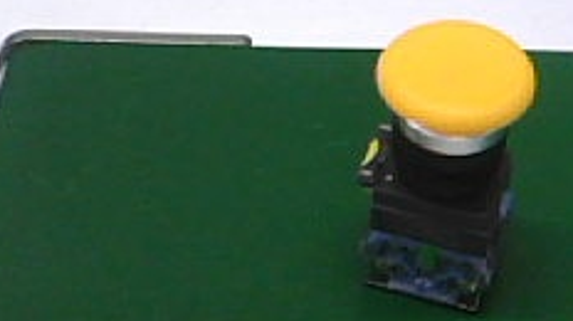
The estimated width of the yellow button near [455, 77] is 37 millimeters.
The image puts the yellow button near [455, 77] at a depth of 281 millimeters.
